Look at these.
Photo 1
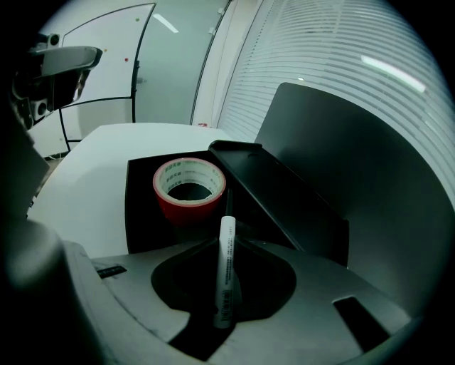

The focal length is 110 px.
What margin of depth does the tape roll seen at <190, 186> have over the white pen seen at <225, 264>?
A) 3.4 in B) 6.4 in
A
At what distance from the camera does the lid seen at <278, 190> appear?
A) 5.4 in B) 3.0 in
A
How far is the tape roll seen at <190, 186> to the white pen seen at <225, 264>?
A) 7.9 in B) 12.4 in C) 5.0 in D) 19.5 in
C
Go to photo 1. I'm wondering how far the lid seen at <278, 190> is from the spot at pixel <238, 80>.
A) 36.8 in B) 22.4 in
B
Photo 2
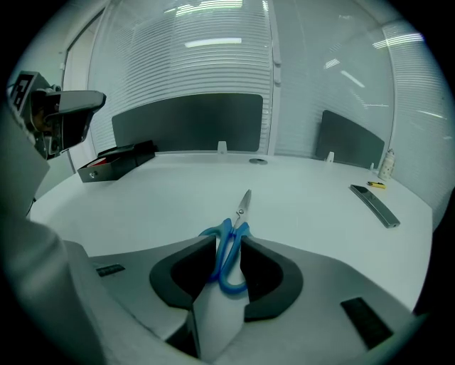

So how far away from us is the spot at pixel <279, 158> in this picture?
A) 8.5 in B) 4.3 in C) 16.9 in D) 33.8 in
C
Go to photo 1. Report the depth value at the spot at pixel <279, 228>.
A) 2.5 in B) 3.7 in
B
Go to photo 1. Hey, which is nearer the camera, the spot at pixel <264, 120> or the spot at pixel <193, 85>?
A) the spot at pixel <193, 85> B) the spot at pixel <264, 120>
B
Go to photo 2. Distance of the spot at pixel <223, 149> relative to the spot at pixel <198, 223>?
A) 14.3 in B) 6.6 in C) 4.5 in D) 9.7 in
A
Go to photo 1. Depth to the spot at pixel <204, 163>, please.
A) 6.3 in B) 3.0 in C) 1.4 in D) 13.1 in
A
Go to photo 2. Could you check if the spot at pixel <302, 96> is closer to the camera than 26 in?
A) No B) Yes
B
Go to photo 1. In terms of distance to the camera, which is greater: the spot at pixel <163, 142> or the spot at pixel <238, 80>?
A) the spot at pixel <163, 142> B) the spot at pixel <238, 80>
B
